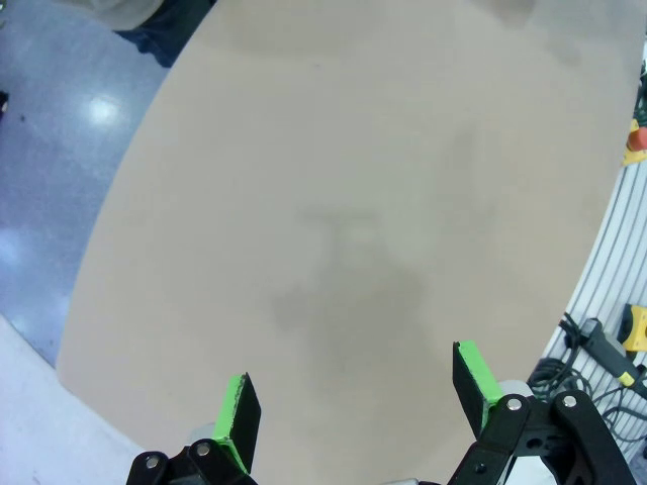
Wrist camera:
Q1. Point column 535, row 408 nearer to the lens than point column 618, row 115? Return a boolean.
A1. True

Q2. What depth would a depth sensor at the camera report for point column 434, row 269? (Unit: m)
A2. 0.406 m.

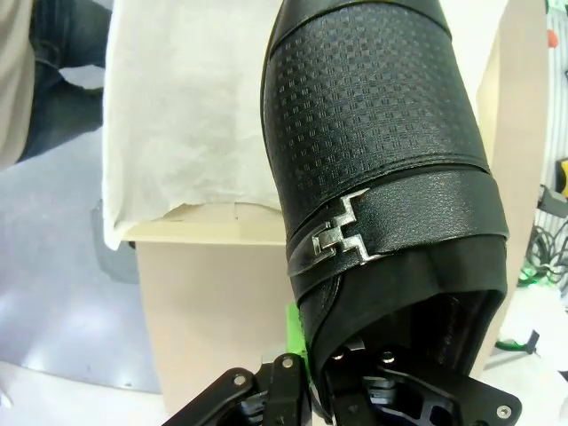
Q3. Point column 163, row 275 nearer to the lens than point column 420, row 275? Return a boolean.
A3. False

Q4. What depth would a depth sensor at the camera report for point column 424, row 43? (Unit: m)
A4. 0.101 m.

